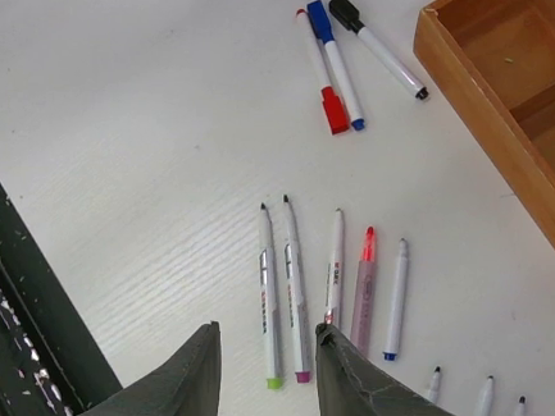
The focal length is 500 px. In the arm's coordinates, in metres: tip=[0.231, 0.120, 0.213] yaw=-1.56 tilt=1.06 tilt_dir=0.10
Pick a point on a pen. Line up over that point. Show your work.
Pen: at (301, 343)
Going straight down, the gripper lands at: (319, 347)
Gap right in the image ≈ -0.012 m
Gap up in the image ≈ 0.003 m
Image right, in the arm's axes = (cos(yaw), sin(yaw)) = (cos(-1.56), sin(-1.56)) = (0.011, -1.000)
Image up, in the arm's axes = (-sin(yaw), cos(yaw)) = (1.000, 0.011)
Move = gap right × image right + gap up × image up = -0.012 × (0.011, -1.000) + 0.003 × (1.000, 0.011) = (0.003, 0.012) m
Target = tip + move = (0.231, 0.120) + (0.003, 0.012) = (0.234, 0.132) m
Length of the move = √(0.003² + 0.012²) = 0.012 m
Lined up already (within 0.02 m)? 0.012 < 0.02, so yes
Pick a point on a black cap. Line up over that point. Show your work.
Black cap: at (341, 8)
Going straight down, the gripper lands at: (319, 347)
Gap right in the image ≈ 0.023 m
Gap up in the image ≈ 0.251 m
Image right, in the arm's axes = (cos(yaw), sin(yaw)) = (cos(-1.56), sin(-1.56)) = (0.011, -1.000)
Image up, in the arm's axes = (-sin(yaw), cos(yaw)) = (1.000, 0.011)
Move = gap right × image right + gap up × image up = 0.023 × (0.011, -1.000) + 0.251 × (1.000, 0.011) = (0.251, -0.020) m
Target = tip + move = (0.231, 0.120) + (0.251, -0.020) = (0.482, 0.100) m
Length of the move = √(0.251² + (-0.020)²) = 0.252 m
Lined up already (within 0.02 m)? 0.252 ≥ 0.02, so no
